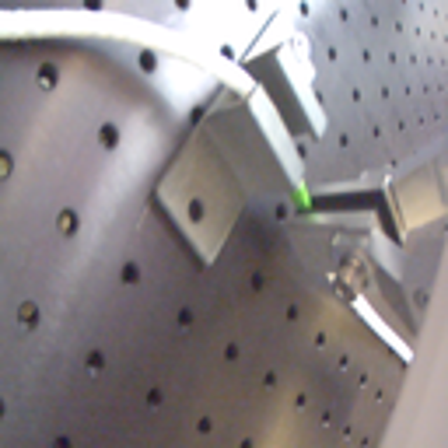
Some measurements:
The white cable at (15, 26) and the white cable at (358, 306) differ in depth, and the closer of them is the white cable at (15, 26).
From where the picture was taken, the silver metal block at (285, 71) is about 12.2 centimeters away.
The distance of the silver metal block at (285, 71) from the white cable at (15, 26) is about 8.8 centimeters.
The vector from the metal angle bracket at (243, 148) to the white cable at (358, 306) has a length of 10.8 centimeters.
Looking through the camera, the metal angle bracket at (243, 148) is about 12.7 centimeters away.
